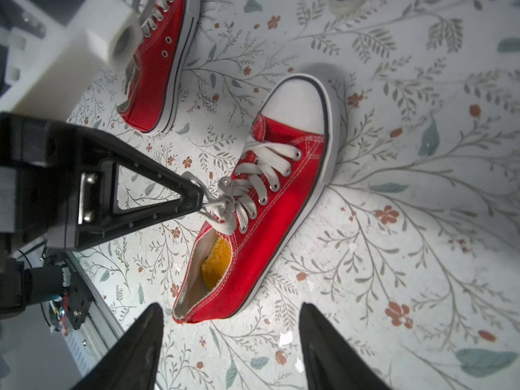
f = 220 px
Operator: How far does the hand have to reach forward to get level with the orange insole located at <216, 261>? Answer in a sentence.
Robot: Projected onto the approach axis, the distance from the fingertips to the orange insole located at <216, 261> comes to 10.9 cm.
Operator: quick check: the orange insole located at <216, 261> left or right of the tool tip
Answer in a sentence.
Robot: Relative to the gripper, the orange insole located at <216, 261> is on the left.
